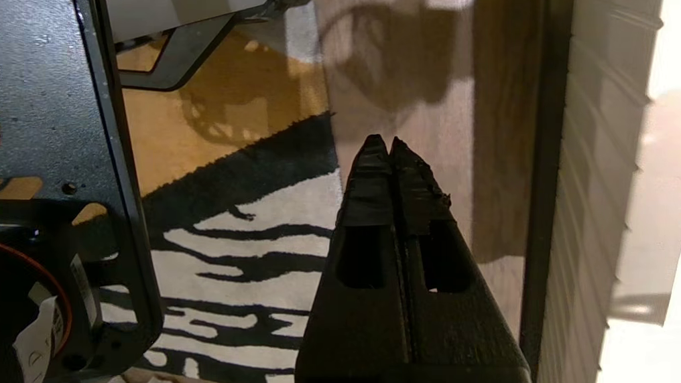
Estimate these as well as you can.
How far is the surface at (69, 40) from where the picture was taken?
The depth is 18.0 cm.

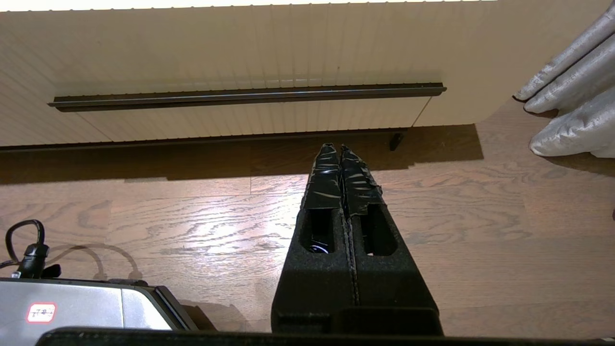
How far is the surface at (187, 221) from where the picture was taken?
The depth is 67.4 cm.

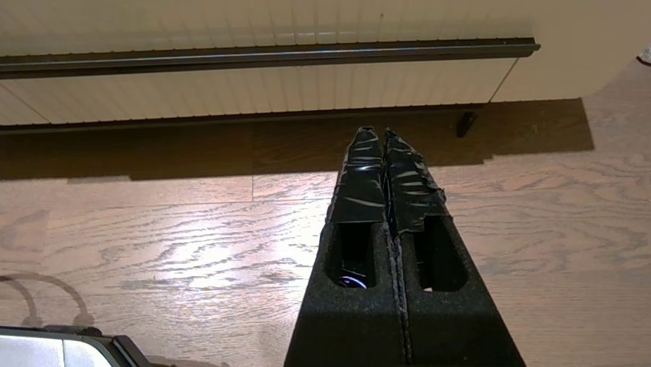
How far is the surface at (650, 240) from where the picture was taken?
The depth is 67.3 cm.

